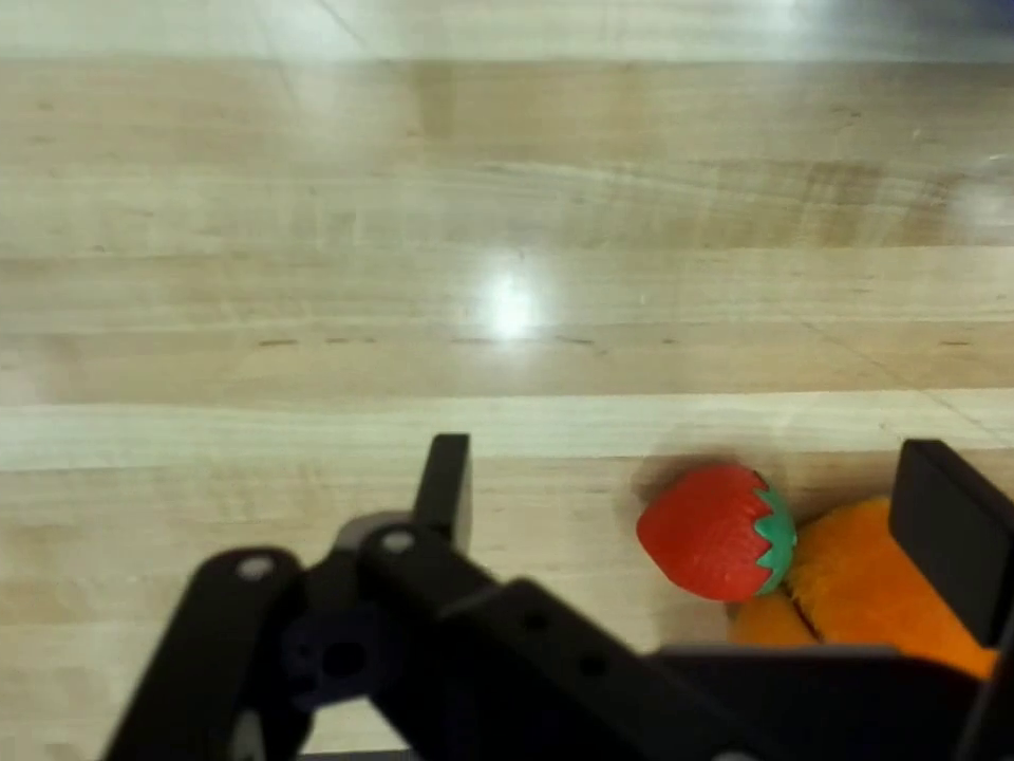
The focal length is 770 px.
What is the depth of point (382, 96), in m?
0.20
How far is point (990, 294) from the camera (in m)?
0.24
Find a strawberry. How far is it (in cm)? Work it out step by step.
Position in the image: (714, 534)
Opposite edges: (669, 482), (775, 588)
Span in pixels = sqrt((775 - 669)**2 + (588 - 482)**2) = 150 px
Physical span ~ 4.7 cm
Depth = focal length * physical span / span in pixels = 770 * 4.7 / 150 = 24.1 cm
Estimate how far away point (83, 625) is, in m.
0.30
